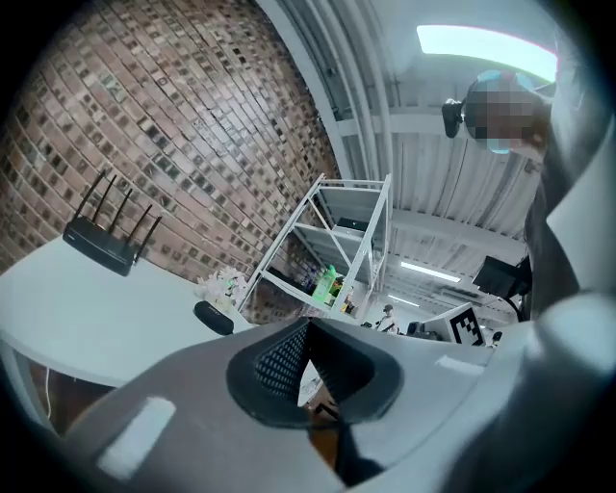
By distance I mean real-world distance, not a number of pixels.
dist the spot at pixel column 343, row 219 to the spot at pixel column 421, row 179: 169cm.
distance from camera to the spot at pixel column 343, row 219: 98cm.
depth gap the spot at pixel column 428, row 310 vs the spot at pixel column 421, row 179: 250cm.
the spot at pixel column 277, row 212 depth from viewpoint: 102cm.
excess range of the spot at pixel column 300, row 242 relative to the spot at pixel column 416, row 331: 116cm.
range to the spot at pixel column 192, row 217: 59cm.
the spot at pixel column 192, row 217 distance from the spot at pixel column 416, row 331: 87cm.
